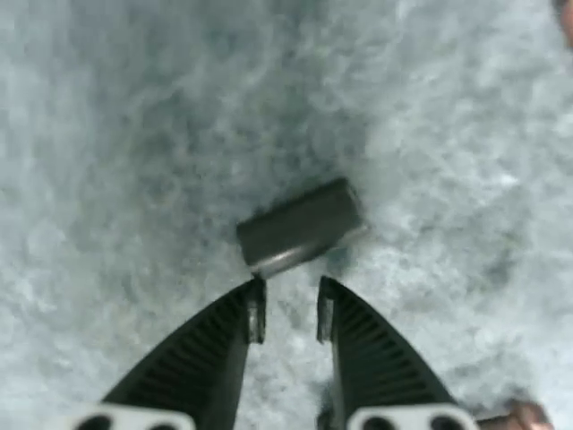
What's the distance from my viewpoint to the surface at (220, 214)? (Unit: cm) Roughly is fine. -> Approximately 12 centimeters.
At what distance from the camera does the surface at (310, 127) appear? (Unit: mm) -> Roughly 109 millimeters from the viewpoint.
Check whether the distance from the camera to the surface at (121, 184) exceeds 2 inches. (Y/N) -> Y
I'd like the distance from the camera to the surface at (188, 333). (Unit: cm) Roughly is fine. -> The camera is 10 centimeters from the surface at (188, 333).
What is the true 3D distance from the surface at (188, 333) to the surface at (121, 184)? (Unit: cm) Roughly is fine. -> Close to 5 centimeters.
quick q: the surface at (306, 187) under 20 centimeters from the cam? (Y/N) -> Y
